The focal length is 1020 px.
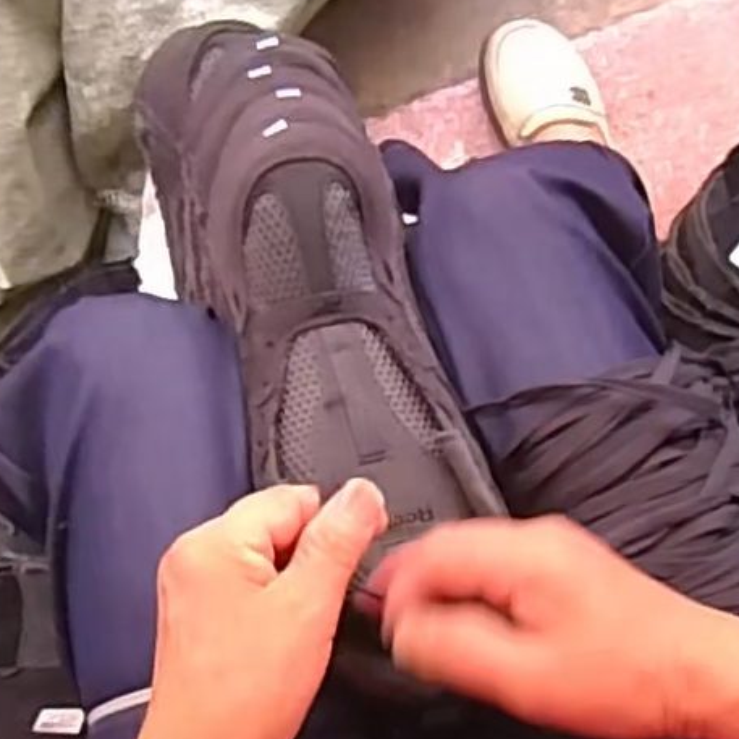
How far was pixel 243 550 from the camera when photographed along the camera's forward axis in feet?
1.064

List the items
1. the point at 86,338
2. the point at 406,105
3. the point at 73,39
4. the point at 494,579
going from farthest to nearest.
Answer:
the point at 406,105 > the point at 73,39 > the point at 86,338 > the point at 494,579

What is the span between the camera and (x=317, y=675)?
318 mm

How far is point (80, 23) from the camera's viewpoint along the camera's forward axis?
2.448 feet

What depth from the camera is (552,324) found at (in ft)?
1.457

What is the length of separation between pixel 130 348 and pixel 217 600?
6.30 inches

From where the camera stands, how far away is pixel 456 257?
46.8 centimetres

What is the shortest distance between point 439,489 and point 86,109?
1.559 ft

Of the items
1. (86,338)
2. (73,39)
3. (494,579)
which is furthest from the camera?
(73,39)

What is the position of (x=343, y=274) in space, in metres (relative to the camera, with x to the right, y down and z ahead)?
(-0.010, -0.036, 0.432)

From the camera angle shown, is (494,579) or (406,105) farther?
(406,105)

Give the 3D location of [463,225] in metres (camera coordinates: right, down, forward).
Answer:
(0.043, -0.061, 0.474)

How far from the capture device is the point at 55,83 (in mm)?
776

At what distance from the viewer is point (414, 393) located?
0.422 meters

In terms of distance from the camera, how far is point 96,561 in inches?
16.84

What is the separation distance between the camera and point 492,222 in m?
0.467

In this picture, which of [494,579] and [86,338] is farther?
[86,338]

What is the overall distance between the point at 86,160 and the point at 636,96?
466mm

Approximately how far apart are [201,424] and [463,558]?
0.494ft

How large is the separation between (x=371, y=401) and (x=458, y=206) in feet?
0.369

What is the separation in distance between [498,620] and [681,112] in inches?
28.40

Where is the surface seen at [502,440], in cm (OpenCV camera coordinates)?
(5.8, 3.2, 44.3)
